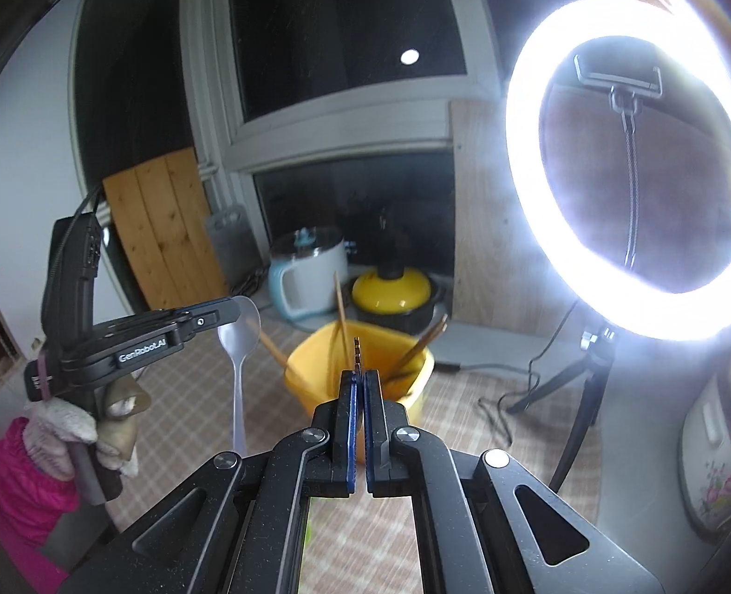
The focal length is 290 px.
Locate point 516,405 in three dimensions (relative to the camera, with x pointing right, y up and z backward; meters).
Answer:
(0.204, -0.144, -0.326)

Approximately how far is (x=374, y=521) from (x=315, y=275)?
17.67 inches

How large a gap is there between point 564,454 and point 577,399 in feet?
0.52

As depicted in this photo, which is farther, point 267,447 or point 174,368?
point 174,368

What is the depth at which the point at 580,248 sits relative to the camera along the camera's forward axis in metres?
0.19

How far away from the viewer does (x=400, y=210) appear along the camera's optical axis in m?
0.62

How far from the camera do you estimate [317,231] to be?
25.66 inches

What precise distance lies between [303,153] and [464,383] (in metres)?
0.57

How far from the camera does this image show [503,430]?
12.70 inches

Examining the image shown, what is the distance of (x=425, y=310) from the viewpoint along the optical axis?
1.586 ft

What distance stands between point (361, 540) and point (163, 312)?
0.988 feet

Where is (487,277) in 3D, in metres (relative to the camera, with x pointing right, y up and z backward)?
(0.218, 0.036, -0.476)

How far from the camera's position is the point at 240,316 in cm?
22.6

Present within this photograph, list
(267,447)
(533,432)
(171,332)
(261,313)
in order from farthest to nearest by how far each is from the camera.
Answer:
(261,313)
(267,447)
(533,432)
(171,332)

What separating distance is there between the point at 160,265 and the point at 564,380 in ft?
2.66

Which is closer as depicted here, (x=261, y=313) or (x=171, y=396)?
(x=171, y=396)

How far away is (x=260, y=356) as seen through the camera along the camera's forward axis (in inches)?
20.53

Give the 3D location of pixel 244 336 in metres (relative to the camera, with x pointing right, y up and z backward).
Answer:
(-0.102, -0.033, -0.226)

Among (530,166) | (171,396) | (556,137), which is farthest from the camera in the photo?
(171,396)

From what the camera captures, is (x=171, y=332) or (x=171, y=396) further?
(x=171, y=396)

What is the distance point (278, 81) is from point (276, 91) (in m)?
0.03

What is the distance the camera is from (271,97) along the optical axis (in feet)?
1.82

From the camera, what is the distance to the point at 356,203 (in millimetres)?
665
